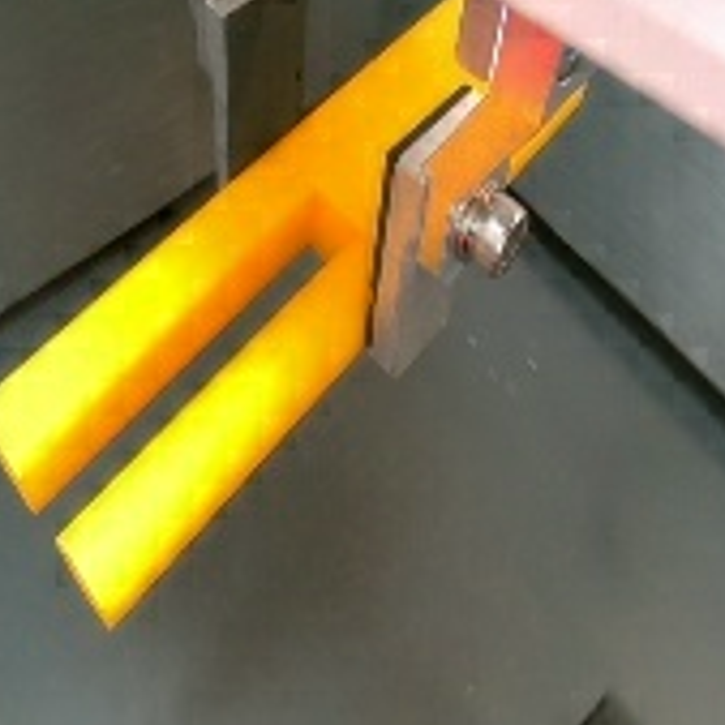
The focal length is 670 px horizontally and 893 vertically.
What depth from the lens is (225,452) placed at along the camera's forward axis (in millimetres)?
128

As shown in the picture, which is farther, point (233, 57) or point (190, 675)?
point (190, 675)

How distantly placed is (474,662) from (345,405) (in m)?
0.08

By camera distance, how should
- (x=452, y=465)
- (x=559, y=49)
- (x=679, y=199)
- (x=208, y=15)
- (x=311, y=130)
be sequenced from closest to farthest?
(x=559, y=49)
(x=208, y=15)
(x=311, y=130)
(x=452, y=465)
(x=679, y=199)

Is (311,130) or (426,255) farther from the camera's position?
(311,130)

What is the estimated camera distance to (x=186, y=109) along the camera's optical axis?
27.3cm

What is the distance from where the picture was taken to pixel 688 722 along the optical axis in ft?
0.72

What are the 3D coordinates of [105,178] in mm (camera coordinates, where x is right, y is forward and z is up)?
(-101, 255, 55)

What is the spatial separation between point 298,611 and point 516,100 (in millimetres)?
140

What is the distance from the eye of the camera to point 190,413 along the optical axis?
0.428 feet

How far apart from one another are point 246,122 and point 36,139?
129 millimetres

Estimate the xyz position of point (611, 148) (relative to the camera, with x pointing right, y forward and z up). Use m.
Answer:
(0.100, 0.286, 0.065)

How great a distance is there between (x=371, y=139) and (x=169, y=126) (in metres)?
0.13

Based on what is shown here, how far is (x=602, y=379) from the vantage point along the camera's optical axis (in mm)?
274

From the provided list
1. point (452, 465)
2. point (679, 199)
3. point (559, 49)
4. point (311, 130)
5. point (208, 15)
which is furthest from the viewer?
point (679, 199)

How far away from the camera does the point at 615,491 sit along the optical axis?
0.828 ft

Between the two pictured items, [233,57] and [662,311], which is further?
[662,311]

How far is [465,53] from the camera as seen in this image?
124mm

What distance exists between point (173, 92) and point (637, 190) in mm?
188

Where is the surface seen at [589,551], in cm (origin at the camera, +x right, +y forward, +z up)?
(7.8, 24.0, -4.9)

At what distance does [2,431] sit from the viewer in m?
0.12

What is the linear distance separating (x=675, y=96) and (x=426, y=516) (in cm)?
17.7

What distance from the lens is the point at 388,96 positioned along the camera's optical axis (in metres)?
0.18
